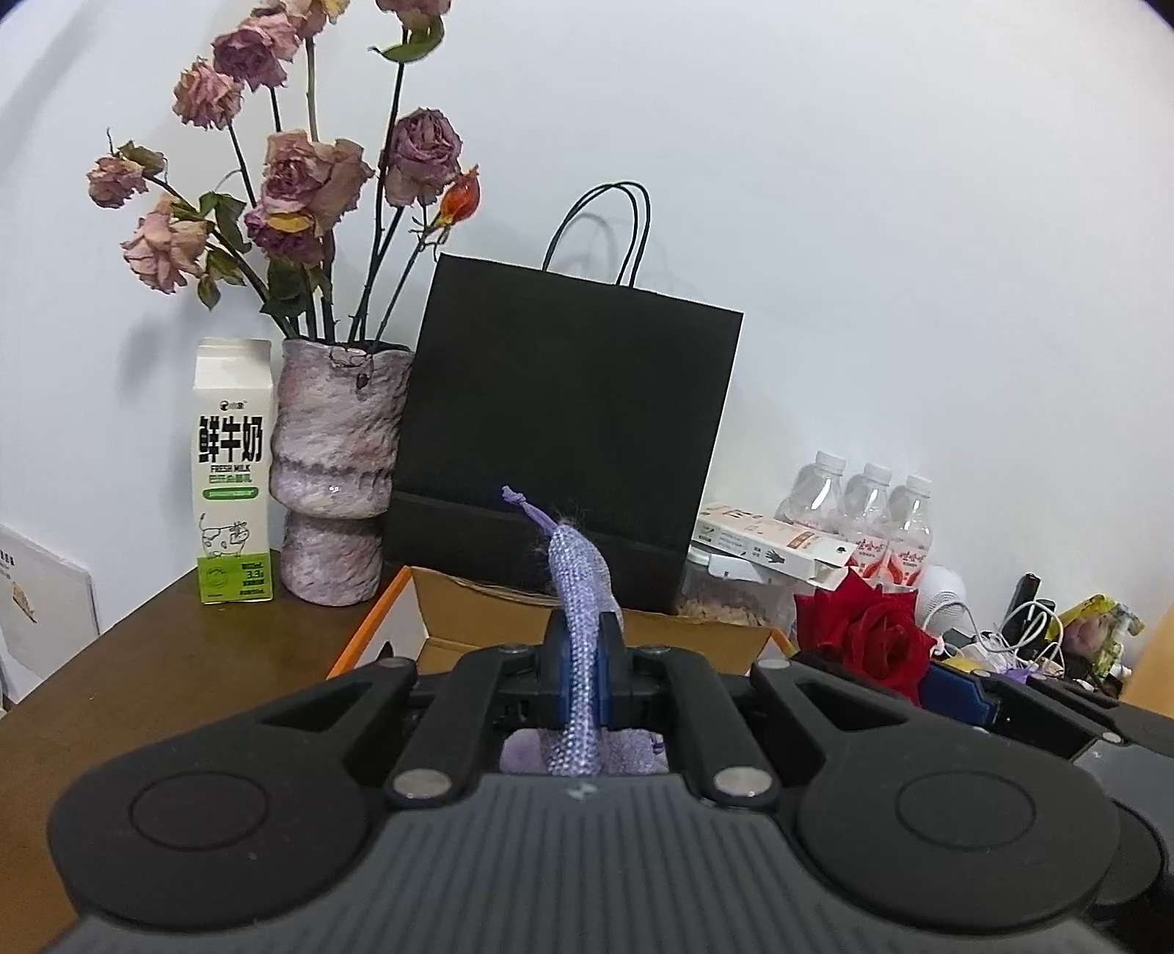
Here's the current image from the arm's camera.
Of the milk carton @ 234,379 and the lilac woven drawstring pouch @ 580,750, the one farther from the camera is the milk carton.
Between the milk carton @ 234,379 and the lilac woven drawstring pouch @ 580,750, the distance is 43 centimeters.
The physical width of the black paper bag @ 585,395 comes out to 25 centimeters.
